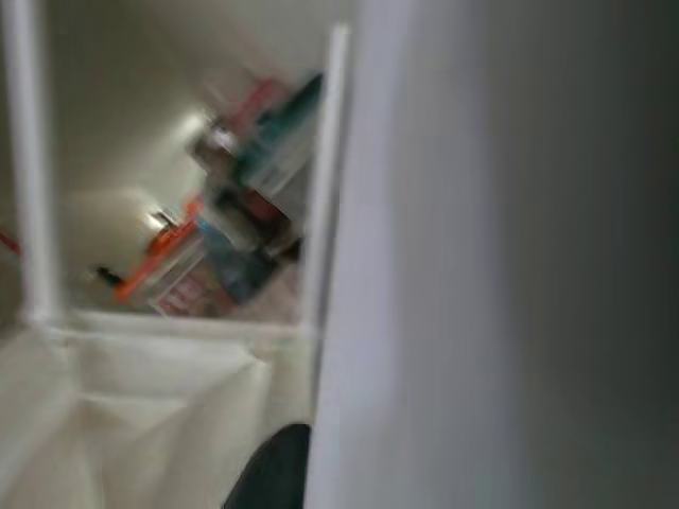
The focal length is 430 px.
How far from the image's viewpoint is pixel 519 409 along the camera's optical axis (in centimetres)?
10.9

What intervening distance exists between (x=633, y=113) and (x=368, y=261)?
70mm

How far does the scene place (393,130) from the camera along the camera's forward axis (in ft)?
0.347

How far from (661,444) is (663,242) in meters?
0.057

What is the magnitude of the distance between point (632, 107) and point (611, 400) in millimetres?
73

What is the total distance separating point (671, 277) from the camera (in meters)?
0.088

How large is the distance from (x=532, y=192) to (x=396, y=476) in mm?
71

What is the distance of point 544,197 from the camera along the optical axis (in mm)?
102

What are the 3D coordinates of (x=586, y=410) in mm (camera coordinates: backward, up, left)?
(-112, -42, -65)

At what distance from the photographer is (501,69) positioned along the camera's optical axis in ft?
0.363

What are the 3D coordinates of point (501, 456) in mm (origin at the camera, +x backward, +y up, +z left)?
(-97, -46, -37)

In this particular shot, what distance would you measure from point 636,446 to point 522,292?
0.175ft

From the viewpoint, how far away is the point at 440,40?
0.111 m

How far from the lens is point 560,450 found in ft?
0.343

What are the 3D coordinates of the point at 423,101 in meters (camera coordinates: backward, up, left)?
(-0.103, 0.036, -0.020)

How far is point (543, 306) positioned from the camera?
107mm

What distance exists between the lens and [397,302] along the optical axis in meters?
0.099

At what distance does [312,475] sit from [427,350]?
0.038 m
